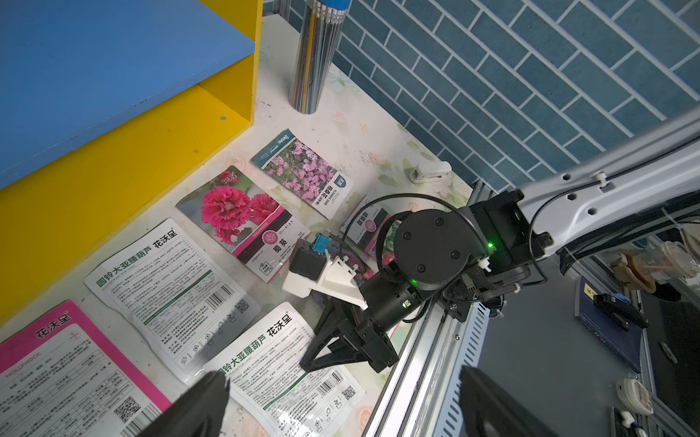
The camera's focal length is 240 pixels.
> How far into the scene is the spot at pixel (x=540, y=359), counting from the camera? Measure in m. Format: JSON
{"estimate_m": 0.489}
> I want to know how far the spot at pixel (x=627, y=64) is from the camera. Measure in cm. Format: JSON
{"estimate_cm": 44.1}
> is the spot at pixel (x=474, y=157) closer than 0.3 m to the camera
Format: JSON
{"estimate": false}
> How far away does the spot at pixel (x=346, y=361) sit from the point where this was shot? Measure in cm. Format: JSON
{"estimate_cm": 28.7}
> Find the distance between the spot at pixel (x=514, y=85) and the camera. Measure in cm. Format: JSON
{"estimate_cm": 54.1}
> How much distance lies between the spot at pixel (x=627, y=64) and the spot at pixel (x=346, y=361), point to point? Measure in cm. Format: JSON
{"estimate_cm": 67.8}
